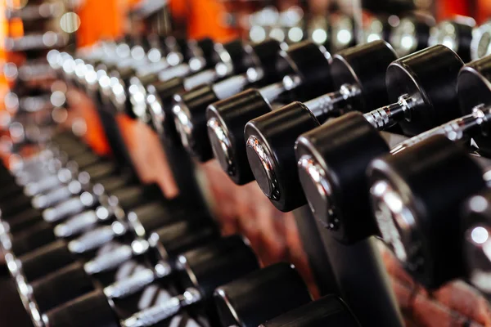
Not the length, the width: how wide is the black dumbbell head at pixel <424, 205>?
13.0 cm.
Along its longest axis, how long is the blurred dumbbell at pixel <153, 251>?
34.2 cm.
Along the viewing direction, how far away is the chrome dumbbell handle at pixel <452, 128>?
83.9 cm.
